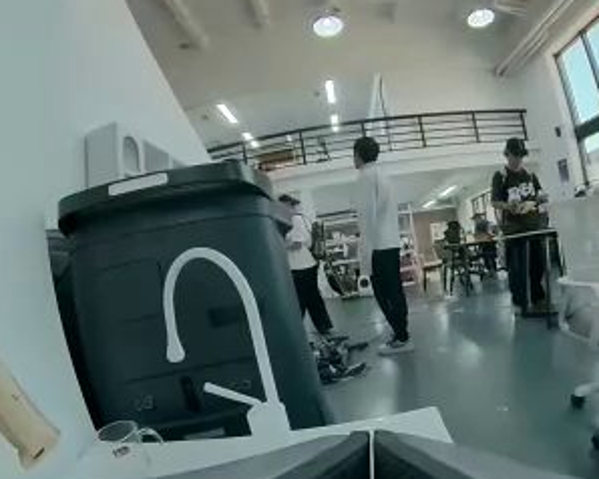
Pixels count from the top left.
Calculate the distance from the dark bin at pixel (173, 240) to the white curved faucet at pixel (262, 351).
Answer:
Around 384 millimetres.
How far does the spot at (585, 270) lie from the point of view of this shot?
Answer:
It's 814 millimetres away.
Would the spot at (252, 69) be farther from the viewpoint than the dark bin at pixel (173, 240)?
Answer:
yes
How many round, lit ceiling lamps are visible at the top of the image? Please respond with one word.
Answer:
Two
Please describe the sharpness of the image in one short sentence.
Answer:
The image is somewhat soft and lacks fine detail.
I want to know how far the white curved faucet at pixel (262, 351) is from the camera.
Answer:
Maybe 395 millimetres.
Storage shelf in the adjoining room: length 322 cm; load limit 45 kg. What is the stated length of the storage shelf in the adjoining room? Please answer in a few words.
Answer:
322 cm
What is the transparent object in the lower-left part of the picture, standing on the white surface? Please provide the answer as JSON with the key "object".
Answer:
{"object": "glass mug"}
